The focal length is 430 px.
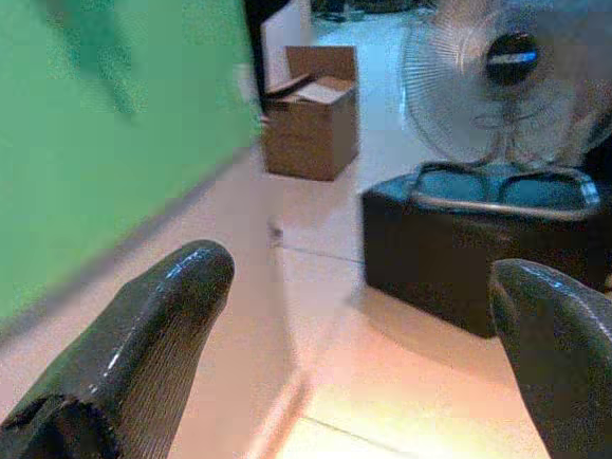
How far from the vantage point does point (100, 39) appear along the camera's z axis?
0.357 meters

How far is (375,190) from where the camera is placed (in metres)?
1.024

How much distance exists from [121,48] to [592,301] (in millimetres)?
407

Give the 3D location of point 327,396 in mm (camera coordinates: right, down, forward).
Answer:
(48, 368, 937)

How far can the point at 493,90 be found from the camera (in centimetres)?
82.5

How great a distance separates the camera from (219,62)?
48.6 cm

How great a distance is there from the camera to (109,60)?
368mm

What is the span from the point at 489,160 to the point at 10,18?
93.2cm

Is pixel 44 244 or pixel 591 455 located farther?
pixel 44 244

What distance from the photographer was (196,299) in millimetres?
85

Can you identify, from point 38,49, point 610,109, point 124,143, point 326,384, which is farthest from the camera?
point 326,384

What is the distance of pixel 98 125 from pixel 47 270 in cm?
13.0

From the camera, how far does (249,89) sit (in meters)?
0.550

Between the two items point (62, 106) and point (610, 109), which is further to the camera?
point (610, 109)

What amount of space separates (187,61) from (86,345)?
431 mm

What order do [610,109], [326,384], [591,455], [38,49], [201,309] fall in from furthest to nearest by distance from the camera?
[326,384] → [610,109] → [38,49] → [201,309] → [591,455]

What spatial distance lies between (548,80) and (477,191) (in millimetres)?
265

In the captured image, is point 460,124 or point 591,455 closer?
point 591,455

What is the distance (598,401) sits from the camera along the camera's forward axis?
65 mm

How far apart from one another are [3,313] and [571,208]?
95.3 centimetres

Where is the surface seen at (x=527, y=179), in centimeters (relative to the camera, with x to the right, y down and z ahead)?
(52.6, -11.8, 98.9)

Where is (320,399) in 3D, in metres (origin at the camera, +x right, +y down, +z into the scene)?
(0.034, 0.373, 0.933)

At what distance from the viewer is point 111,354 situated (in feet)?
0.209
